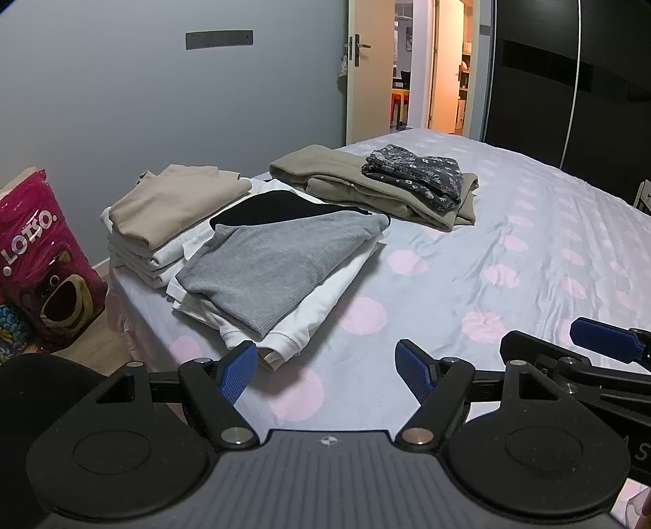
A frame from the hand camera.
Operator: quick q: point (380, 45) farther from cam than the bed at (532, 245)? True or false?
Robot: True.
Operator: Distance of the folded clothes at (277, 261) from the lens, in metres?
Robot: 0.367 m.
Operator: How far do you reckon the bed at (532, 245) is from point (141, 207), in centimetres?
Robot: 82.0 cm.
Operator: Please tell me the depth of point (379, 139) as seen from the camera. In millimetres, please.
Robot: 1318 mm.
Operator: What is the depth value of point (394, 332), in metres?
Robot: 0.401 m.
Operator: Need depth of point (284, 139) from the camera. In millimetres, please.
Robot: 1926 mm.
